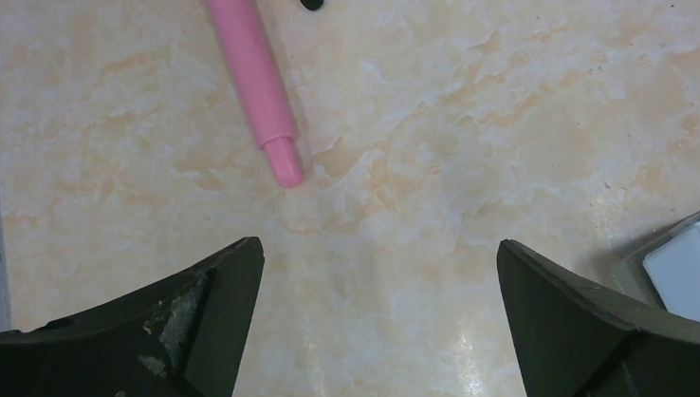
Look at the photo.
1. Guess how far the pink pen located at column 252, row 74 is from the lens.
32.1cm
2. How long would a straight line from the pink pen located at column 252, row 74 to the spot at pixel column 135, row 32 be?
14.9cm
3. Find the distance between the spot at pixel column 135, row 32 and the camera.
38.6cm
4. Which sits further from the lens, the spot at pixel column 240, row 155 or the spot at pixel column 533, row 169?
the spot at pixel column 240, row 155
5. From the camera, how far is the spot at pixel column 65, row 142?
39.2cm
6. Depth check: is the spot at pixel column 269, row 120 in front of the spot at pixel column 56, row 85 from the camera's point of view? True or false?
true
